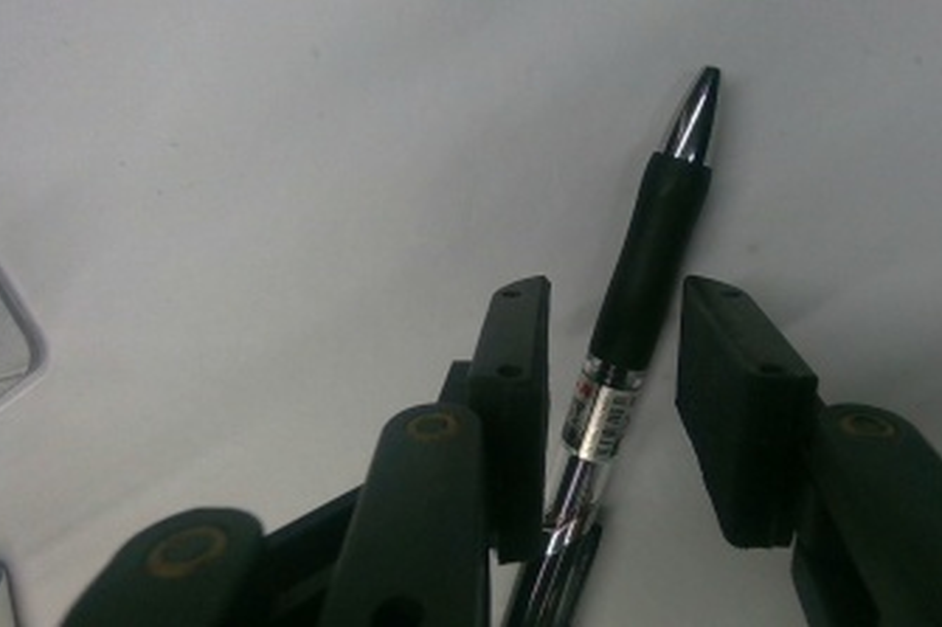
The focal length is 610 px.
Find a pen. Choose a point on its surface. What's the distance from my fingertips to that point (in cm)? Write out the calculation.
Where the fingertips would meet: at (599, 325), depth ≈ 11.2 cm
Pen: at (673, 189), depth ≈ 10.2 cm
Forward = object depth - fingertip depth = 10.2 - 11.2 = -1.0 cm
Right of the fingertips ≈ 1.2 cm
Down from the fingertips ≈ -2.3 cm
Straight-line distance = sqrt(forward^2 + right^2 + down^2) = sqrt((-1.0)^2 + 1.2^2 + (-2.3)^2) = 2.8 cm
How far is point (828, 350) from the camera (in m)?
0.108
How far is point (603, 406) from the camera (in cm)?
11.2
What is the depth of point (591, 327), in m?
0.118
